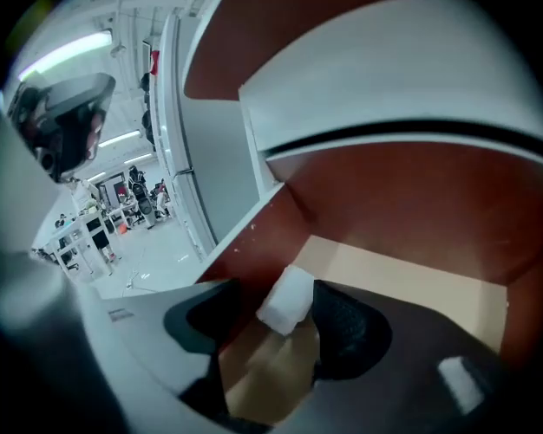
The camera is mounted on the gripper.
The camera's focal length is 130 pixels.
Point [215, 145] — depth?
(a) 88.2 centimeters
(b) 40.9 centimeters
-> (b) 40.9 centimeters
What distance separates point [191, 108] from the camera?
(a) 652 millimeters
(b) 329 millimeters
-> (b) 329 millimeters
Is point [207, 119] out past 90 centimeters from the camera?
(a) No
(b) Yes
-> (a) No
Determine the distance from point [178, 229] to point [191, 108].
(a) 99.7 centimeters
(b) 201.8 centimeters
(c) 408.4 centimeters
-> (b) 201.8 centimeters
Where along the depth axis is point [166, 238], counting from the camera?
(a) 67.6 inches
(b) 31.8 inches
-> (a) 67.6 inches
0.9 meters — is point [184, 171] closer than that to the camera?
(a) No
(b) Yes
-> (b) Yes
